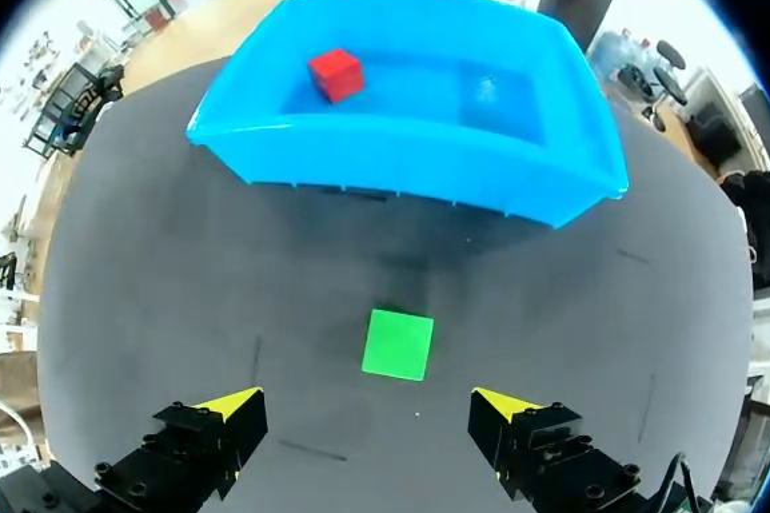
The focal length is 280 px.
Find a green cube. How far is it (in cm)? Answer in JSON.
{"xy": [399, 337], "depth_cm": 13.0}
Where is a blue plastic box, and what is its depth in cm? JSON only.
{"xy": [479, 110], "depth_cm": 16.8}
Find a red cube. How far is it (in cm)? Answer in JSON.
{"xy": [336, 71], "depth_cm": 14.9}
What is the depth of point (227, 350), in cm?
16.5
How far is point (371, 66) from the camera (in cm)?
17.7
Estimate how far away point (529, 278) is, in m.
0.155
